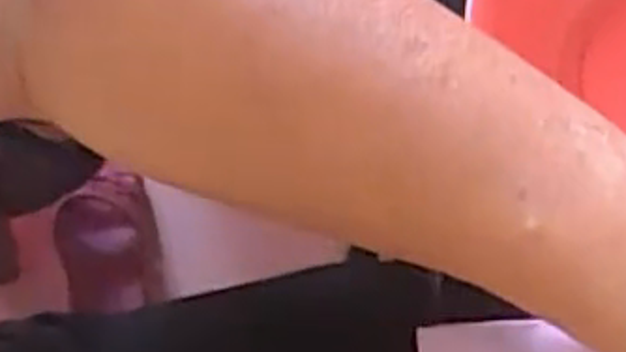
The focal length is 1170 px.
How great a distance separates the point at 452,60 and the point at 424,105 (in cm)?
1.4

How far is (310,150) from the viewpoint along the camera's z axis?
29.4 centimetres

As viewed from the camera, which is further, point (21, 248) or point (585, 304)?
point (21, 248)

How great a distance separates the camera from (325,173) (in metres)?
0.294

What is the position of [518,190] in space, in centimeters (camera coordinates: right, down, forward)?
(4.8, 0.3, 27.0)

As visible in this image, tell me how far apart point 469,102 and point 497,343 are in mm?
92

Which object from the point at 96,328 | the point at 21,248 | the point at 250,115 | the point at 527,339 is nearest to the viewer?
the point at 250,115

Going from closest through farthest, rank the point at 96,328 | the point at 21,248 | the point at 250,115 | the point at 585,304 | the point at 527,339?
1. the point at 585,304
2. the point at 250,115
3. the point at 527,339
4. the point at 96,328
5. the point at 21,248

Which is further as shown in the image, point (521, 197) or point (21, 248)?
point (21, 248)

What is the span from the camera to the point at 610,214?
267 millimetres

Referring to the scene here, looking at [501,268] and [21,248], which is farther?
[21,248]

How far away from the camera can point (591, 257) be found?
0.266 meters

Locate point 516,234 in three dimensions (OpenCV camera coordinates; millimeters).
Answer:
(48, 14, 273)

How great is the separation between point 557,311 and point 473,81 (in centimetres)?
5.9

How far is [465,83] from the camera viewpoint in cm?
28.2

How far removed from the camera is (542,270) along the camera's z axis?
27.3cm

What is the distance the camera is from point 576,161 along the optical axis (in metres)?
0.272

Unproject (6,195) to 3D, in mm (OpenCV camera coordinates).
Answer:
(-286, 18, 1111)

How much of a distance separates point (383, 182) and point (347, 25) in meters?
0.040

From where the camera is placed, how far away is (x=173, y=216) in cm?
120.2

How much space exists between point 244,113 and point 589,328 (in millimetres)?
101

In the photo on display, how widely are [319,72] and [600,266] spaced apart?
82mm

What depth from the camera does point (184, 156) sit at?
0.311m
